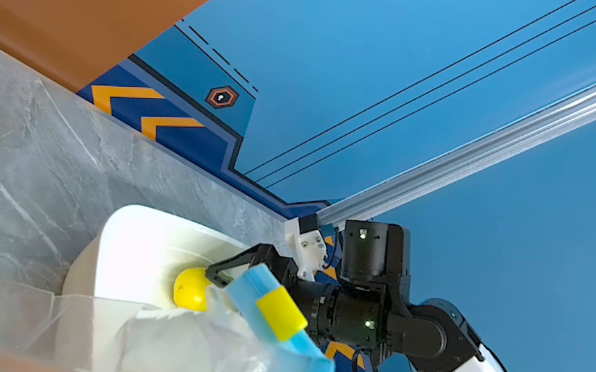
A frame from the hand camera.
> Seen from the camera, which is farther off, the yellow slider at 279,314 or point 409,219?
Looks like point 409,219.
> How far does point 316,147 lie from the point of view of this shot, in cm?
Roughly 82.1 centimeters from the viewpoint.
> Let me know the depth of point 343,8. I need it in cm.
Roughly 57.3 centimeters.
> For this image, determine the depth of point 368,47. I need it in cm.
Somewhere near 63.7 centimeters.
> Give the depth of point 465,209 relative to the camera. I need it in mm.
Point 465,209 sits about 921 millimeters away.
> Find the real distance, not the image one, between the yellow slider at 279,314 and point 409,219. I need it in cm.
Around 54.8 centimeters.
